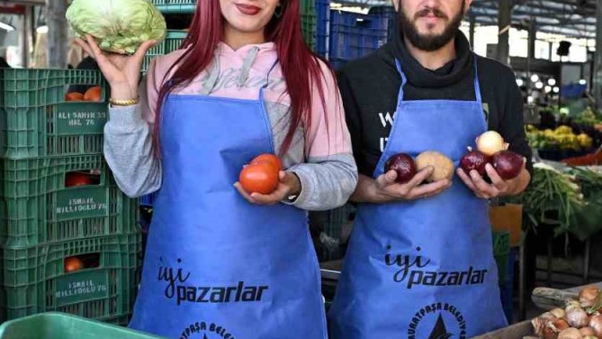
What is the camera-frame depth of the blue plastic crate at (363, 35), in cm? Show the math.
Edge pixels: (327, 36), (389, 36)
Actual span parallel to the image plane ≈ 36.5 cm
Apparent span = 389 − 327 = 62 px
Focal length ≈ 970 px
Depth = focal length × actual span ÷ apparent span = 970 × 36.5 ÷ 62 = 571.0 cm
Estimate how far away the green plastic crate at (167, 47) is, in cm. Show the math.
Edge pixels: (185, 29), (143, 73)
Actual span parallel to the image plane ≈ 25.0 cm
Apparent span = √((185 − 143)² + (73 − 29)²) = 61 px
Depth = focal length × actual span ÷ apparent span = 970 × 25.0 ÷ 61 = 397.5 cm
